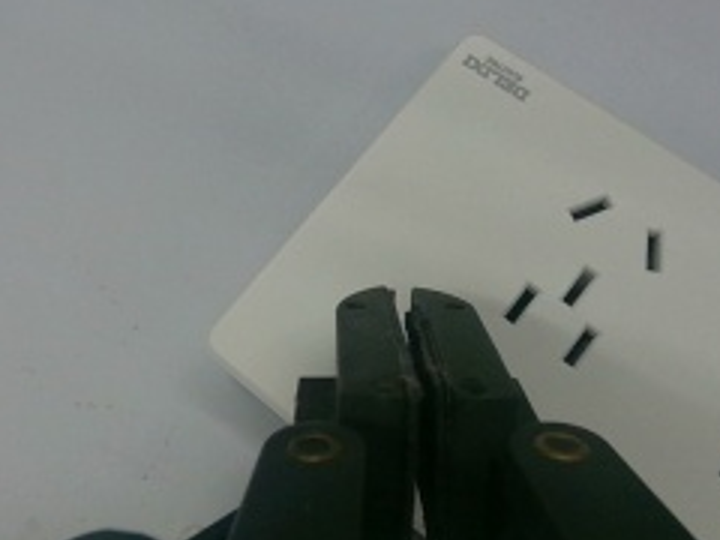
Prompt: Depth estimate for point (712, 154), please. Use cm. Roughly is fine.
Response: 15 centimeters

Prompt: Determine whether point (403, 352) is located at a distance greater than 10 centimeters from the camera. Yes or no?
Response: No

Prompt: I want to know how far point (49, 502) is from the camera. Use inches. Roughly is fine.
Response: 5 inches

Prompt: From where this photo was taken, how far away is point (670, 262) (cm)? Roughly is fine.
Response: 12 centimeters

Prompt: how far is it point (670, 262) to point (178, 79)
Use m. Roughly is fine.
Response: 0.12 meters

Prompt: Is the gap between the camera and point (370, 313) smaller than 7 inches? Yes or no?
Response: Yes

